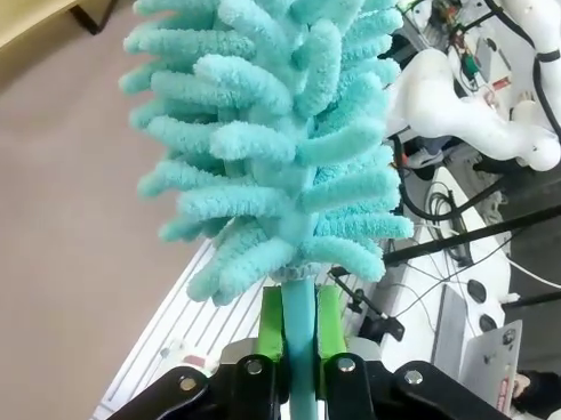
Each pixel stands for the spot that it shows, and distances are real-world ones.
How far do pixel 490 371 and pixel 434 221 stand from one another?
1.644 feet

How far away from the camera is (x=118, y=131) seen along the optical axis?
0.674 m

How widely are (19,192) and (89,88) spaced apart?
9.01 inches

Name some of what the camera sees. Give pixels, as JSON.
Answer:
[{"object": "fluffy turquoise duster", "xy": [271, 87]}]

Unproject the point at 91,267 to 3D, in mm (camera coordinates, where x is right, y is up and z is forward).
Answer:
(-286, -87, 582)

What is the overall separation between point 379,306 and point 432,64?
649mm

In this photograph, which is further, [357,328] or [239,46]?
[357,328]

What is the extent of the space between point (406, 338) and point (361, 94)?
3.310 feet

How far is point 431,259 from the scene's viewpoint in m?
1.187

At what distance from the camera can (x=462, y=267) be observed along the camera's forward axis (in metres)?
1.286

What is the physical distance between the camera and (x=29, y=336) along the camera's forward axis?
1.595 feet

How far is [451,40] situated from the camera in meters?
2.398

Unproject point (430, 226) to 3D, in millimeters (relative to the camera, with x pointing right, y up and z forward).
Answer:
(472, -52, 1251)

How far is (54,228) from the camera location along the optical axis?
557 millimetres

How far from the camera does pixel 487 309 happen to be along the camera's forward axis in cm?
132.3

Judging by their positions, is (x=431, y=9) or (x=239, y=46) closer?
(x=239, y=46)

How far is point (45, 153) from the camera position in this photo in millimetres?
575

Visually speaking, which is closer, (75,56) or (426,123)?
(75,56)
